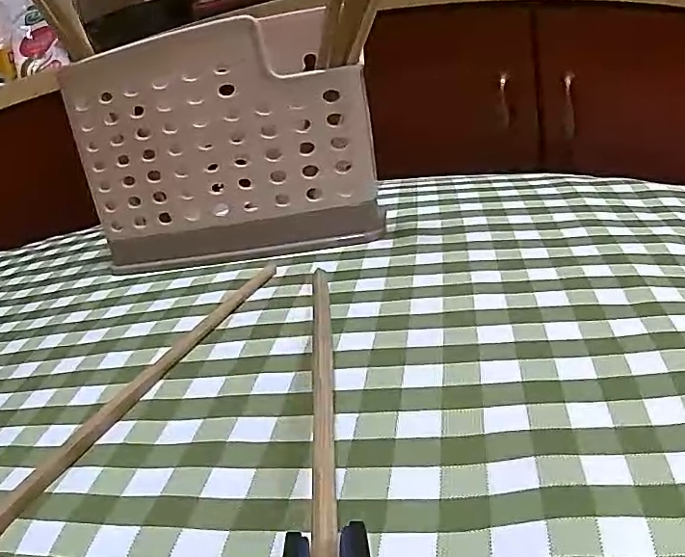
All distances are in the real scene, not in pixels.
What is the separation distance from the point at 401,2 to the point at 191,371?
0.548 metres

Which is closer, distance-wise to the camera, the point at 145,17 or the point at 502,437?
the point at 502,437

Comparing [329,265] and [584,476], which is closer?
[584,476]

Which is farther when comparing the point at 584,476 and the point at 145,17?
the point at 145,17

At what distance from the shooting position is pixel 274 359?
0.243 metres

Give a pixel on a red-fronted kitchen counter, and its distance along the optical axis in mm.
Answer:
[605,81], 572 mm

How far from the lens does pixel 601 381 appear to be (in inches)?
7.78

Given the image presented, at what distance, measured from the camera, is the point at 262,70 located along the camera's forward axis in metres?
0.317

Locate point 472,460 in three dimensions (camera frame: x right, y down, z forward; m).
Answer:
(0.040, 0.054, 0.170)

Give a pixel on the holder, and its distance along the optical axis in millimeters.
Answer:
(221, 159), 341 millimeters

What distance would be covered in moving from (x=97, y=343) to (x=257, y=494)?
161 millimetres

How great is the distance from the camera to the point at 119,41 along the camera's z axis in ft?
3.345

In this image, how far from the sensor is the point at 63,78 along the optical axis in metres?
0.328

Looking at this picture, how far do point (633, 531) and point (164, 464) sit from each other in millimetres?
149

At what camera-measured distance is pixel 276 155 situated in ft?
1.122

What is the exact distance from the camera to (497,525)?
14.3cm

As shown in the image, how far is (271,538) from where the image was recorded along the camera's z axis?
150 mm

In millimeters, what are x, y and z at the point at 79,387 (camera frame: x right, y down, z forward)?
(-120, 46, 248)

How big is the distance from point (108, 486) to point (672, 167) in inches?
24.45
